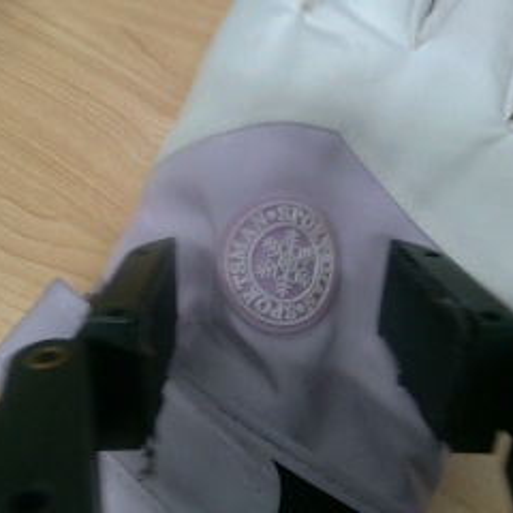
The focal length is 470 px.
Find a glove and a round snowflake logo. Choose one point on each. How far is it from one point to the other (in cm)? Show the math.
Glove: pixel (402, 120), depth ≈ 12.5 cm
Round snowflake logo: pixel (276, 259), depth ≈ 11.0 cm
Offset across the image ≈ 5.1 cm
Depth offset = 12.5 − 11.0 = 1.5 cm
Straight-line distance = √(offset across the image² + depth offset²) = √(5.1² + 1.5²) = 5.3 cm
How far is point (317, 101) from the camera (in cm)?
12.4
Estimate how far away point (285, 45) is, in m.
0.128
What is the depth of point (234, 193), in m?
0.116
